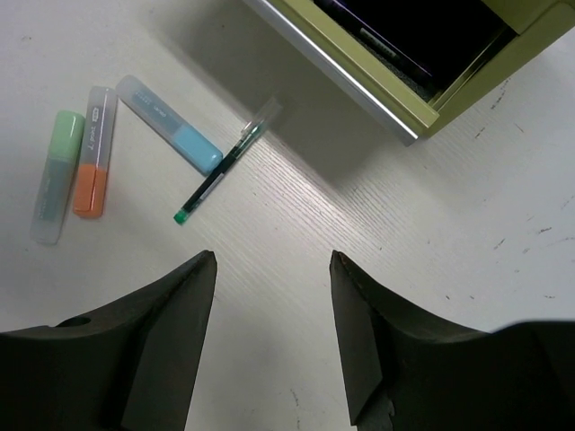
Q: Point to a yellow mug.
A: No yellow mug in view, so I can't say.
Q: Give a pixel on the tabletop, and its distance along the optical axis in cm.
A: column 296, row 225, 31.7 centimeters
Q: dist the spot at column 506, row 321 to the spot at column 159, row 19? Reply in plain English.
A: The distance is about 42.6 centimeters.
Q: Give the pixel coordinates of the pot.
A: I don't see any pot in this image.
